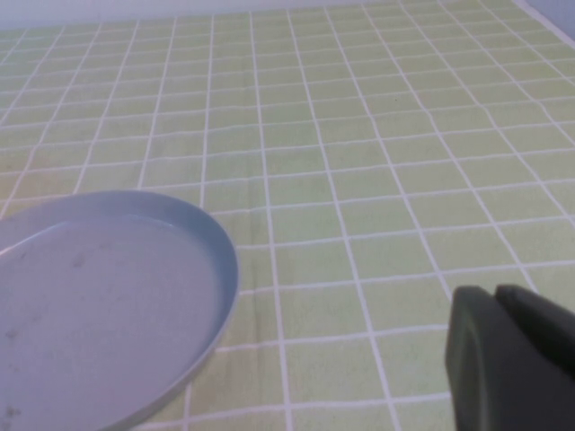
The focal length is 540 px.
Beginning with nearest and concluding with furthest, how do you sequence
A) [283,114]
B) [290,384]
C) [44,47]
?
[290,384]
[283,114]
[44,47]

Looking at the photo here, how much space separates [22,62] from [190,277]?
45.2 centimetres

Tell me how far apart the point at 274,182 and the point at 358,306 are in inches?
5.58

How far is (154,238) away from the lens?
0.375 meters

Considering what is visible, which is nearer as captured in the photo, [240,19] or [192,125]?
[192,125]

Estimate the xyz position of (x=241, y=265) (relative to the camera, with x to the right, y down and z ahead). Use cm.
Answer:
(-2.9, 2.5, 35.4)

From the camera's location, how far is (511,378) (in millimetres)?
81

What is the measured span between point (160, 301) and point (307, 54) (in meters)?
0.386

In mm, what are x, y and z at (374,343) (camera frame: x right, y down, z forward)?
(48, 64, 299)

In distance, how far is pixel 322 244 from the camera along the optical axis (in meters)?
0.364

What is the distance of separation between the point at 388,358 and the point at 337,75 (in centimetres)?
36.0

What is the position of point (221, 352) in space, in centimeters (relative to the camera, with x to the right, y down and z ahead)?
(-3.5, 6.9, 30.0)

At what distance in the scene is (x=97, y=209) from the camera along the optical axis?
0.392m

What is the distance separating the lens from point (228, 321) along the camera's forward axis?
300mm

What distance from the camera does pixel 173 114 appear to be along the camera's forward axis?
52.3 centimetres

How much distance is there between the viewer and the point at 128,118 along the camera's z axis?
0.522m

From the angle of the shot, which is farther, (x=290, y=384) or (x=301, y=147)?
(x=301, y=147)

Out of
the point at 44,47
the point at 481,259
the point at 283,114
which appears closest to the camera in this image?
the point at 481,259

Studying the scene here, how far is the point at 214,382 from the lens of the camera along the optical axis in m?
0.284

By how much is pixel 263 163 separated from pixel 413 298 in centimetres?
18.1

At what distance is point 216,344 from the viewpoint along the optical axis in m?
0.290

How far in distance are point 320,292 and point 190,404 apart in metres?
0.101

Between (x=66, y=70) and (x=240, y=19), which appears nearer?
(x=66, y=70)
